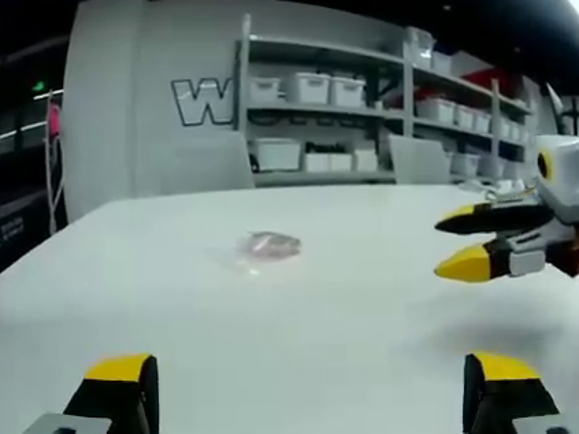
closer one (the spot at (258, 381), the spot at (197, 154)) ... the spot at (258, 381)
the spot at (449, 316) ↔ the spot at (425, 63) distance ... 3229 millimeters
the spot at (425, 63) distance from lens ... 2604 millimeters
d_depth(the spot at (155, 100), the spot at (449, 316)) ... 2224 millimeters
